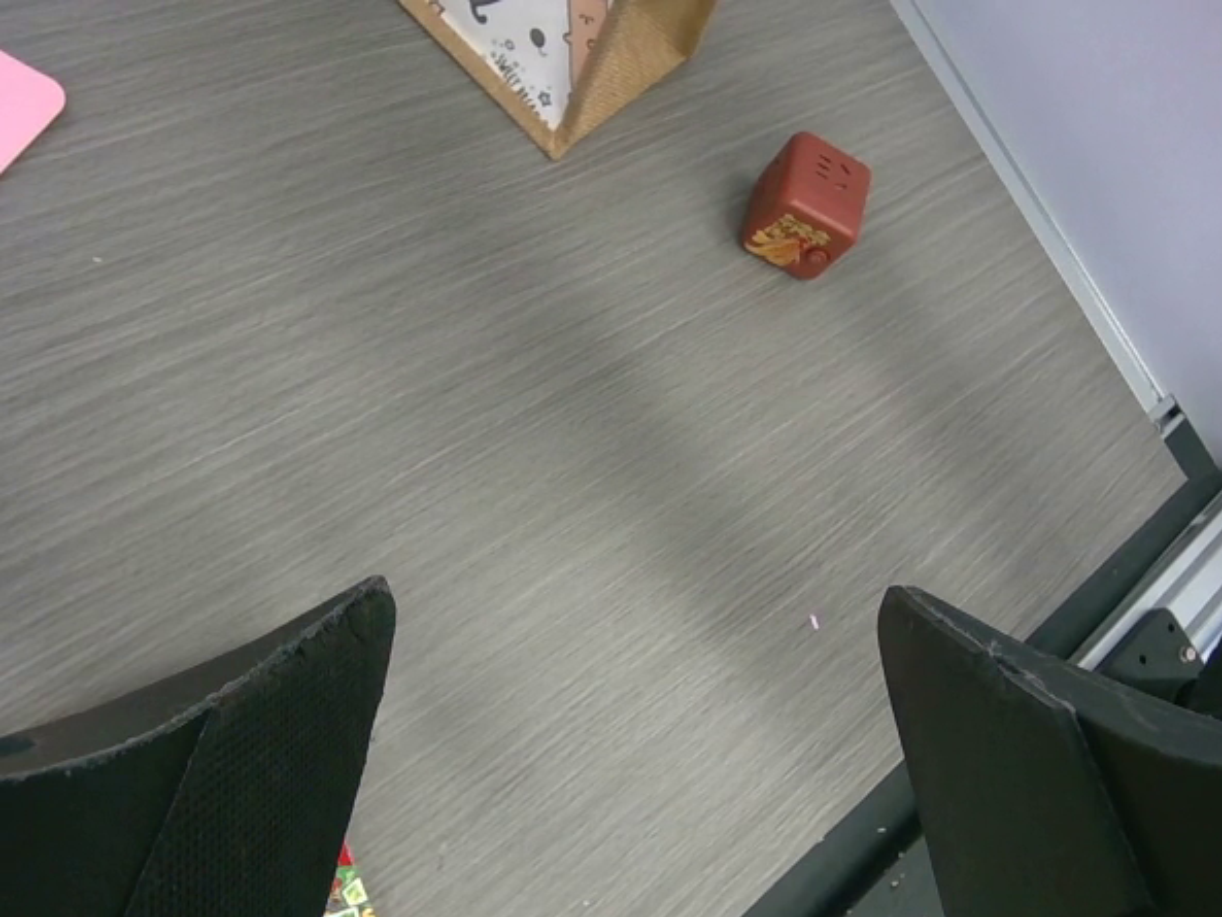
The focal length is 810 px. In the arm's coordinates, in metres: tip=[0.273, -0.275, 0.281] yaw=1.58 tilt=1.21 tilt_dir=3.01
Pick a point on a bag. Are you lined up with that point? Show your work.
Bag: at (561, 62)
Where the gripper would land if it went straight down: (449, 691)
Offset right in the image: about 0.029 m
Offset up in the image: about 0.343 m
Image right, in the arm's axes = (cos(yaw), sin(yaw)) = (cos(1.58), sin(1.58)) = (-0.009, 1.000)
Image up, in the arm's axes = (-sin(yaw), cos(yaw)) = (-1.000, -0.009)
Move = offset right * image right + offset up * image up = 0.029 * (-0.009, 1.000) + 0.343 * (-1.000, -0.009) = (-0.343, 0.026) m
Goal = tip + move = (0.273, -0.275) + (-0.343, 0.026) = (-0.070, -0.249) m
Distance to move = sqrt((-0.343)^2 + 0.026^2) = 0.344 m
Lined up (within 0.02 m)? 0.344 >= 0.02, so no
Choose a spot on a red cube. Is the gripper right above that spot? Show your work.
Red cube: at (808, 200)
Where the gripper would land if it went straight down: (449, 691)
Offset right in the image: about 0.173 m
Offset up in the image: about 0.274 m
Image right, in the arm's axes = (cos(yaw), sin(yaw)) = (cos(1.58), sin(1.58)) = (-0.009, 1.000)
Image up, in the arm's axes = (-sin(yaw), cos(yaw)) = (-1.000, -0.009)
Move = offset right * image right + offset up * image up = 0.173 * (-0.009, 1.000) + 0.274 * (-1.000, -0.009) = (-0.276, 0.171) m
Goal = tip + move = (0.273, -0.275) + (-0.276, 0.171) = (-0.003, -0.104) m
Distance to move = sqrt((-0.276)^2 + 0.171^2) = 0.325 m
Lined up (within 0.02 m)? 0.325 >= 0.02, so no
